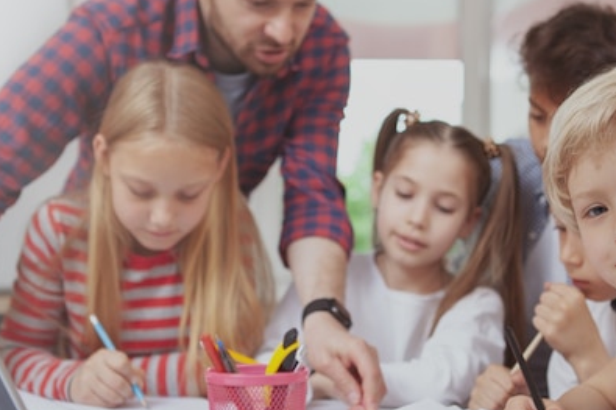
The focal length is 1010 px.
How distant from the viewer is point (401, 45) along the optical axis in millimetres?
2091

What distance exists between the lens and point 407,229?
70.3 inches

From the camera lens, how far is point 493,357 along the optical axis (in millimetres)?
1671

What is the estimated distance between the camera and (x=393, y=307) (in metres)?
1.86

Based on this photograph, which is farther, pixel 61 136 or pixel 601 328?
pixel 61 136

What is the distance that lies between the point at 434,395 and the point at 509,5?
44.0 inches

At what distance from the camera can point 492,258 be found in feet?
5.96

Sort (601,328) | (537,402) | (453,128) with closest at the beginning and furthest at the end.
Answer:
(537,402)
(601,328)
(453,128)

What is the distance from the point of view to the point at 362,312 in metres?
1.90

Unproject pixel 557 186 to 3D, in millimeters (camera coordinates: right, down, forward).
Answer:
(276, -21, 1105)

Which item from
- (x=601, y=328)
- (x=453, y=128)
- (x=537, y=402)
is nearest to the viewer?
(x=537, y=402)

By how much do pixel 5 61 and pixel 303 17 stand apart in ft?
1.84

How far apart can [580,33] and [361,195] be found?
0.55 meters

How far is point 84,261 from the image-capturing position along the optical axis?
71.3 inches

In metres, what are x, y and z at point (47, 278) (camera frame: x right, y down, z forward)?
(-0.46, 0.13, 1.82)

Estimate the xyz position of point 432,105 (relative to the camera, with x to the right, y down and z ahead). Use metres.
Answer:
(0.26, -0.21, 2.12)

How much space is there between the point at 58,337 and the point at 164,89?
48 centimetres

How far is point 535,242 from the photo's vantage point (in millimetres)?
1881

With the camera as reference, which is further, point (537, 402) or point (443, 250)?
point (443, 250)

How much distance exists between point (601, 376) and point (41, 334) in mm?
1038

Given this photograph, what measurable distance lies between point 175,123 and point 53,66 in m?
0.27

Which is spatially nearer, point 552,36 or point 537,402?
point 537,402

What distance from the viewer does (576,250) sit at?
1.49 m
